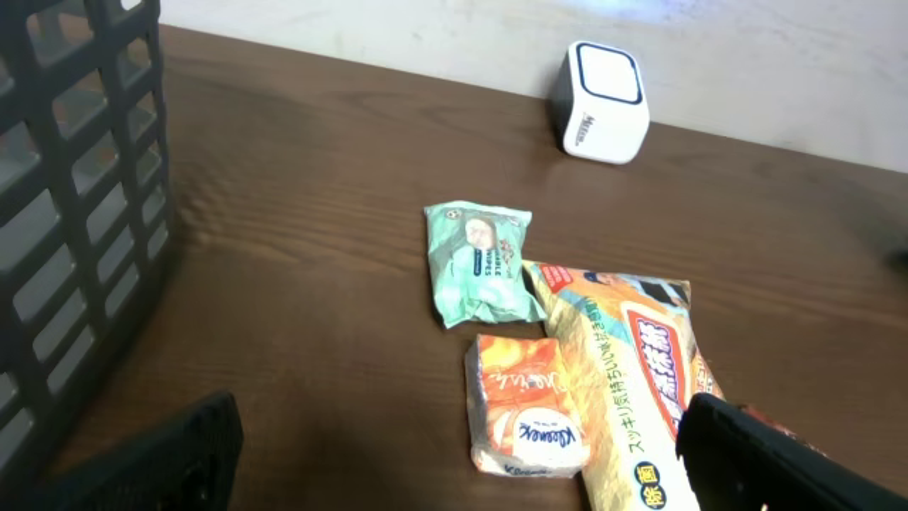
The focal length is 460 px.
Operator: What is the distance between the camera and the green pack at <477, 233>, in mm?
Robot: 318 mm
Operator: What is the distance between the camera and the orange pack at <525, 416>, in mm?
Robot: 232 mm
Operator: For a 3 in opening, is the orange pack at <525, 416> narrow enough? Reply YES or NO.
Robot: YES
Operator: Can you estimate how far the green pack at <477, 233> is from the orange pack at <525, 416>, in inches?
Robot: 5.1 in
